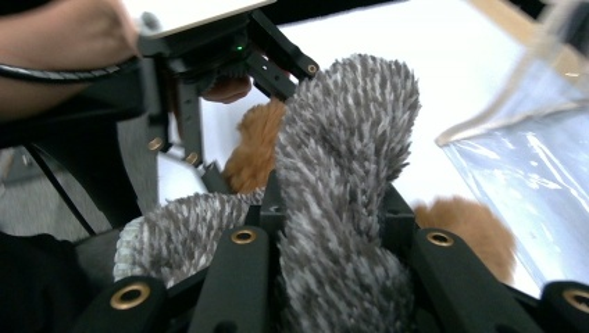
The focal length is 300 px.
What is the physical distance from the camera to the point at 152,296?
5.6cm

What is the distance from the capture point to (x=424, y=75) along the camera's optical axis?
15.55 inches

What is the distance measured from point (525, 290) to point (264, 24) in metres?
0.294

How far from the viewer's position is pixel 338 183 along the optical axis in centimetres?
7.9

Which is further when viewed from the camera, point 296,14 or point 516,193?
point 296,14

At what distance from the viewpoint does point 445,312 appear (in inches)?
2.11

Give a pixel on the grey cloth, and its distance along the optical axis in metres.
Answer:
[347, 160], 0.082 metres

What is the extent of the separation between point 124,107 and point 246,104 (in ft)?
0.454

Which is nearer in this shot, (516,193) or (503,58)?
(516,193)

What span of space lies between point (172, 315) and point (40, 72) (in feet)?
1.009

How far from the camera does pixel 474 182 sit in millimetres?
300

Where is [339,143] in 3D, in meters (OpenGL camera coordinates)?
(0.012, 0.006, -0.083)

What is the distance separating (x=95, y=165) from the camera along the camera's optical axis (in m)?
0.422

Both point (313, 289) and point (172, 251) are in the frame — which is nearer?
point (313, 289)

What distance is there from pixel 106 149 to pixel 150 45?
0.303 m

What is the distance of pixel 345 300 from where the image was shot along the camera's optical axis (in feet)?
0.209

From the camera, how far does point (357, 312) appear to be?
0.063 metres

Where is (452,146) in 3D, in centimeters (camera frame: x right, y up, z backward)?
(17.2, 2.2, -32.7)
